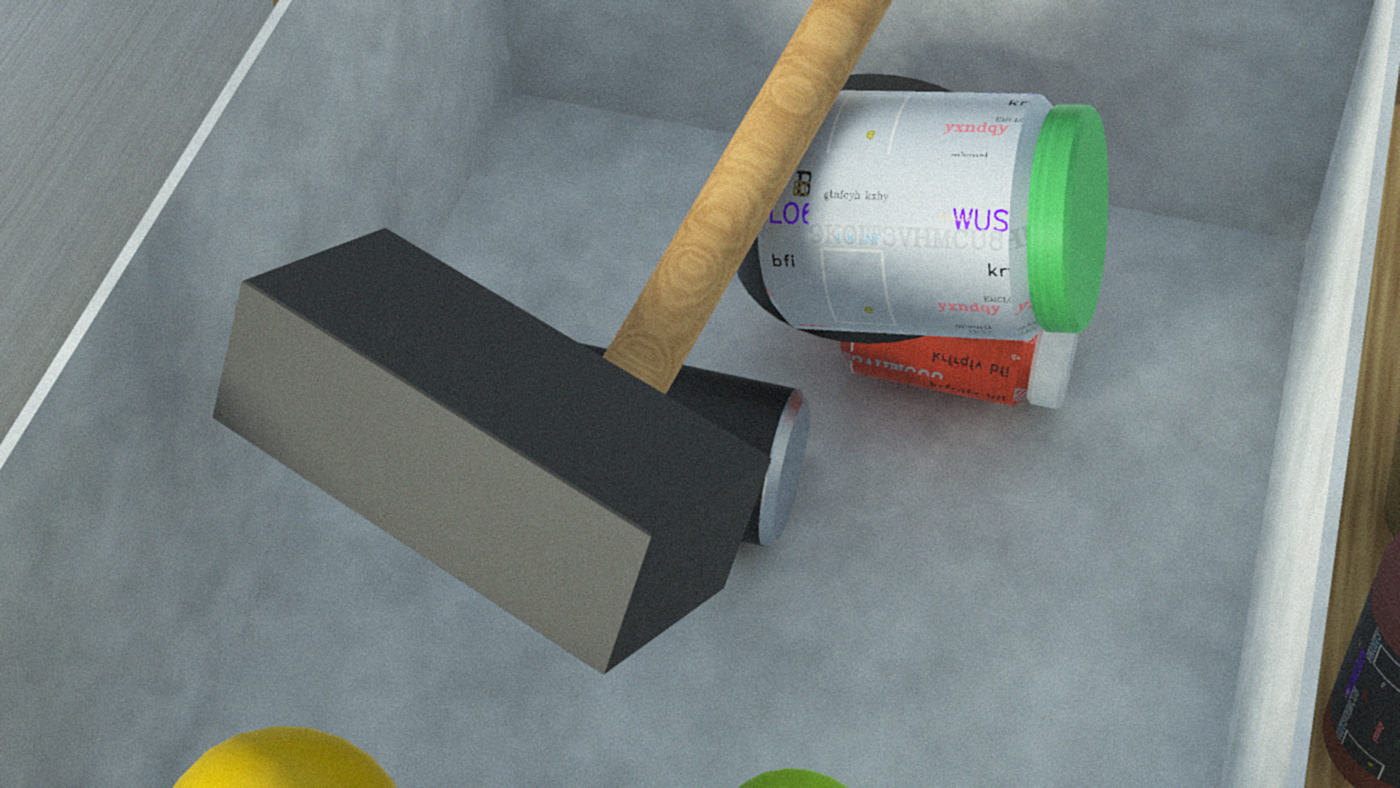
Tell me the distance from the viewpoint to the box located at (489, 443).
Options: 26.6 inches | 41.7 inches | 16.9 inches | 10.8 inches
Answer:
26.6 inches
Compute the depth of pixel (704, 622) in camera coordinates.
Options: 18.7 inches | 127.3 inches | 35.4 inches | 67.1 inches
Answer:
35.4 inches
Next, the distance between the box located at (489, 443) and pixel (70, 223).
Options: 12.8 inches | 19.6 inches
Answer:
19.6 inches
